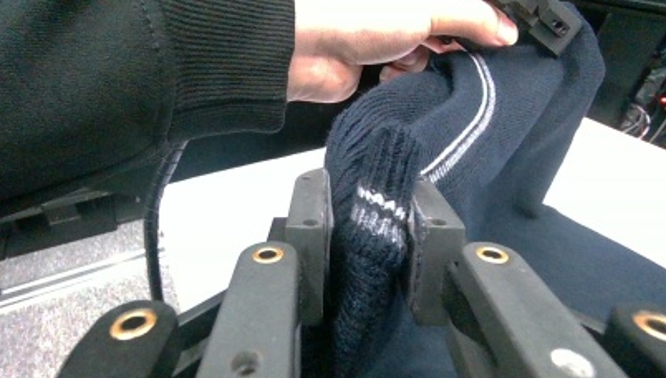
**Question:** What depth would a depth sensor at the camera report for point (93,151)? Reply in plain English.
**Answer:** The camera sees point (93,151) at a depth of 0.130m.

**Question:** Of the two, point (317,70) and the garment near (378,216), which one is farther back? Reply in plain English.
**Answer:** Comparing the garment near (378,216) and point (317,70), the more distant object is point (317,70).

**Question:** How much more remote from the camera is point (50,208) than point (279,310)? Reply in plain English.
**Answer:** Along the viewing axis, point (50,208) lies beyond point (279,310) by 1.109m.

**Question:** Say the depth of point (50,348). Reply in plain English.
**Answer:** Looking through the camera, point (50,348) is about 0.885m away.

